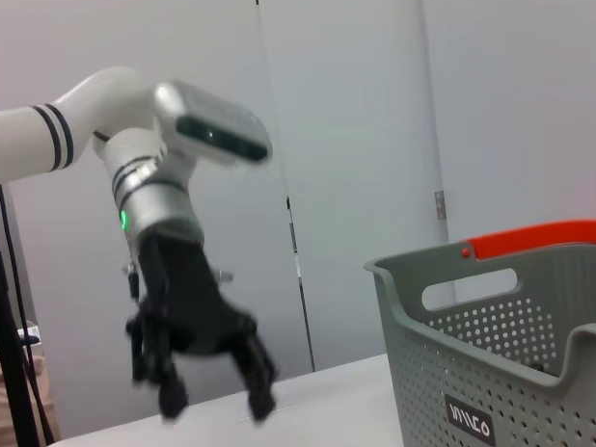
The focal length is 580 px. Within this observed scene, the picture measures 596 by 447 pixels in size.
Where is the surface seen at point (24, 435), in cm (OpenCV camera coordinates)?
(-53.1, 41.4, 114.9)

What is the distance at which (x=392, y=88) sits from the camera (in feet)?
3.080

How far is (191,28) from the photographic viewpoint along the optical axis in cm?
90.3

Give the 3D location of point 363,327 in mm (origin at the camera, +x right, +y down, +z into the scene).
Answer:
(108, 173, 970)

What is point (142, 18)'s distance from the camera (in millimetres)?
894

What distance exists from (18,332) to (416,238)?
80.0 centimetres

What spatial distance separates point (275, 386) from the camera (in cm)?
84.1

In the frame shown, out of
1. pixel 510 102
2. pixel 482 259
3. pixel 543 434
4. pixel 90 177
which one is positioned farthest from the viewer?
pixel 90 177

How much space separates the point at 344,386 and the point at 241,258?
0.269 meters

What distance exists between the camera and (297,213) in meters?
0.944

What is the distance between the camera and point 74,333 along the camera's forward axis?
921 mm

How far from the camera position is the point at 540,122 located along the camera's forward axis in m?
0.710

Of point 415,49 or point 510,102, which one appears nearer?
point 510,102

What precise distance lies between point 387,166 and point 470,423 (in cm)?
58.7

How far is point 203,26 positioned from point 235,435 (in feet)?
1.959

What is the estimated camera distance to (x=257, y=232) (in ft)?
3.083

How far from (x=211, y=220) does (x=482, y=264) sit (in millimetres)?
464

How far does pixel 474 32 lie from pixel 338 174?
11.36 inches

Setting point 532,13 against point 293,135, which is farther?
point 293,135

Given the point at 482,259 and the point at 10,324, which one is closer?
the point at 482,259

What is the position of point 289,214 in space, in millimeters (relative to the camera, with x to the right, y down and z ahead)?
(-13, -15, 943)

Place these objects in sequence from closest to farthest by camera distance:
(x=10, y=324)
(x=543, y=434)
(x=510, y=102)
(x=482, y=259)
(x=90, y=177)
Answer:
(x=543, y=434) < (x=482, y=259) < (x=510, y=102) < (x=90, y=177) < (x=10, y=324)

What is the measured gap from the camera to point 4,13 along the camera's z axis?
871mm
